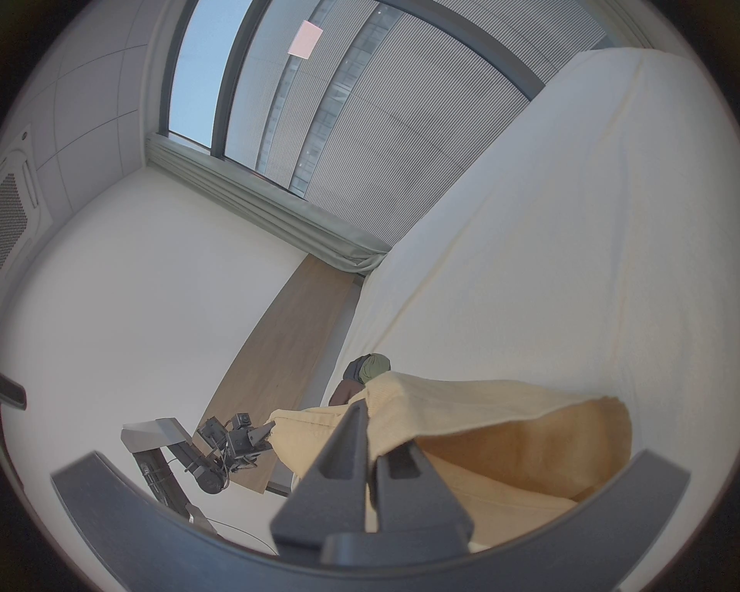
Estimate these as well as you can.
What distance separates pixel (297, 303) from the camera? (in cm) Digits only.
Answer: 118.7
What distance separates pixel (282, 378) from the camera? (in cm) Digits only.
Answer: 93.1
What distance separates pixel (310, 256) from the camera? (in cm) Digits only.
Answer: 139.5
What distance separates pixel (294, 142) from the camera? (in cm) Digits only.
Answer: 103.5
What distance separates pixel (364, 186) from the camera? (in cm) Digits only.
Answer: 117.8
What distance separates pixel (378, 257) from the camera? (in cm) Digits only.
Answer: 136.9
